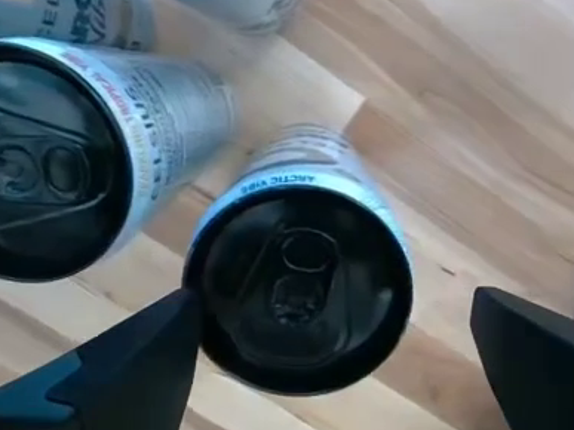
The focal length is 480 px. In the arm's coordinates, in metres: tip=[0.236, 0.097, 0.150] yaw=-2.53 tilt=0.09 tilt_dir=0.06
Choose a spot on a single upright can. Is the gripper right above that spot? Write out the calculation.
Single upright can: pixel (297, 283)
Where the gripper would land: (342, 294)
Error right in the picture: about -0.010 m
Error up in the picture: about 0.002 m
Picture right, in the arm's axes = (cos(yaw), sin(yaw)) = (cos(-2.53), sin(-2.53)) = (-0.819, -0.574)
Picture up, in the arm's axes = (-sin(yaw), cos(yaw)) = (0.574, -0.819)
Move = error right * picture right + error up * picture up = -0.010 * (-0.819, -0.574) + 0.002 * (0.574, -0.819) = (0.009, 0.004) m
Target = tip + move = (0.236, 0.097) + (0.009, 0.004) = (0.245, 0.101) m
Distance to move = sqrt(0.009^2 + 0.004^2) = 0.010 m
Lined up (within 0.02 m)? 0.010 < 0.02, so yes
